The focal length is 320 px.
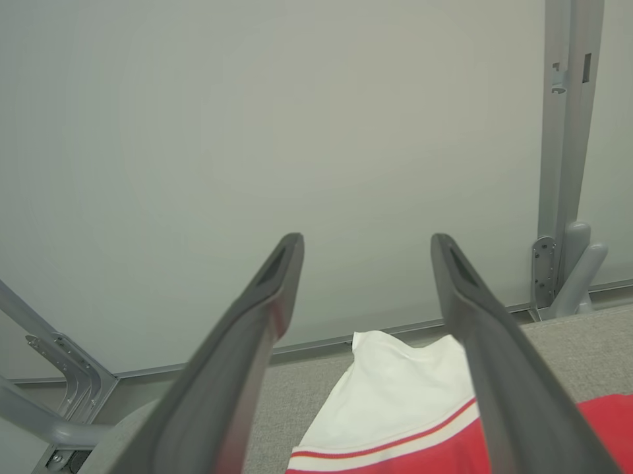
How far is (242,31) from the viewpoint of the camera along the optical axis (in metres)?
0.316

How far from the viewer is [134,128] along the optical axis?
379 mm

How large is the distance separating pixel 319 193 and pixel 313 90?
117mm

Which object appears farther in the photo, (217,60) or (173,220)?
(173,220)

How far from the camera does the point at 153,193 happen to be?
41.5 centimetres

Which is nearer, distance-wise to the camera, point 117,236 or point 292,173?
point 292,173

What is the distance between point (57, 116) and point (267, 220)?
258 mm

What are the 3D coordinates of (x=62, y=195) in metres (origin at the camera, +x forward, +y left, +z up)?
(0.440, 0.323, 0.054)

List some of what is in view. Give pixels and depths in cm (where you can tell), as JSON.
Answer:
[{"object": "grey metal post", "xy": [568, 131]}, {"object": "pale wall panel", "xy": [264, 131], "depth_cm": 36.2}]

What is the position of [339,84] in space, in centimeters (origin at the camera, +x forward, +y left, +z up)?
(32.7, -2.3, 15.7)

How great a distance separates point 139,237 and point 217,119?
0.202 metres

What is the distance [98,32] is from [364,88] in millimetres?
271

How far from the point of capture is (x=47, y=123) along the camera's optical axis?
15.23 inches

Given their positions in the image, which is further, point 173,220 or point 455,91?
point 173,220

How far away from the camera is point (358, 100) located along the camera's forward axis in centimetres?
33.2

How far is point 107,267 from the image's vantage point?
19.53 inches

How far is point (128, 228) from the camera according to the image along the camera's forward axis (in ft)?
1.466

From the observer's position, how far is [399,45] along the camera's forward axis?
0.303 m
